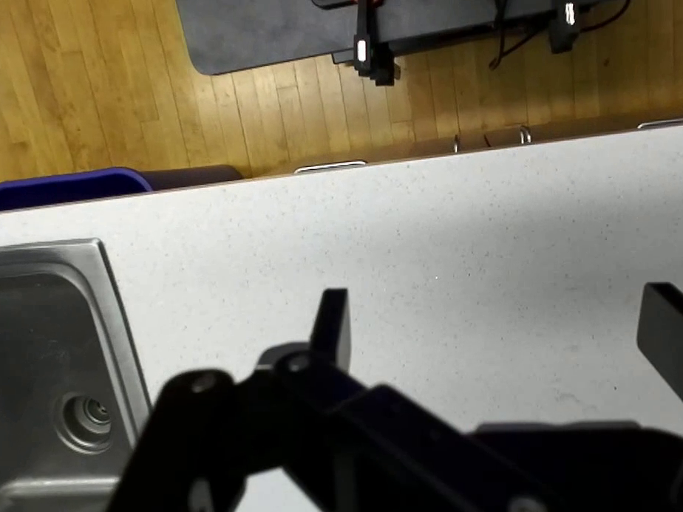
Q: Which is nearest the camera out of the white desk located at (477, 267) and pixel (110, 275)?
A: the white desk located at (477, 267)
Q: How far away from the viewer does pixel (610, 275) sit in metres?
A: approximately 0.558 m
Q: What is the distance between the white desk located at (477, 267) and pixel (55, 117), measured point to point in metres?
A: approximately 1.460 m
